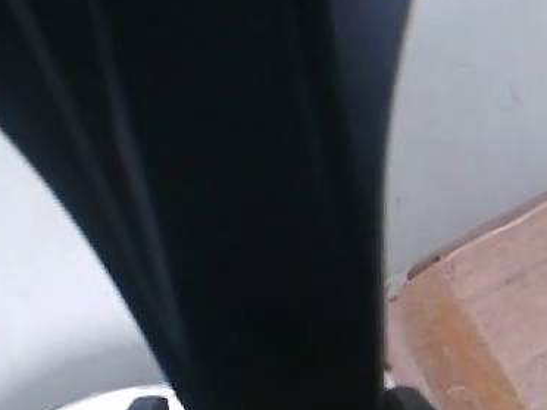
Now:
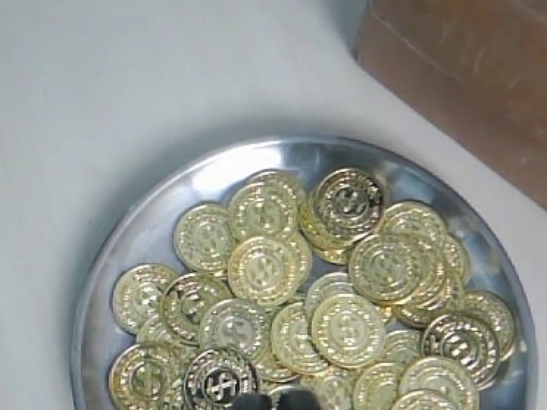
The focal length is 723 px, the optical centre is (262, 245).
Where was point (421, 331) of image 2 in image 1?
out of view
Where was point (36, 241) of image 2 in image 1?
out of view
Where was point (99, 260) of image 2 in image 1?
out of view
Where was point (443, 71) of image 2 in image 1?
[441, 408]
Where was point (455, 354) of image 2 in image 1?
out of view
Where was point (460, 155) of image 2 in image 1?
out of view
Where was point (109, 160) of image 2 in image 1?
[30, 341]
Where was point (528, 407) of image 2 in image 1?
out of view
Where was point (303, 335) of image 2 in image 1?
out of view
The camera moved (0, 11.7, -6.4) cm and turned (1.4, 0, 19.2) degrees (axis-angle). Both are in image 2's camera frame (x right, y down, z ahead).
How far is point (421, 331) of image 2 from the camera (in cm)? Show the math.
Same point in image 1: out of view, so can't triangulate
Depth by eye ≈ 32.9 cm
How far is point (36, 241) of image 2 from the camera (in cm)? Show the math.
Same point in image 1: out of view, so can't triangulate
Depth by eye ≈ 34.8 cm
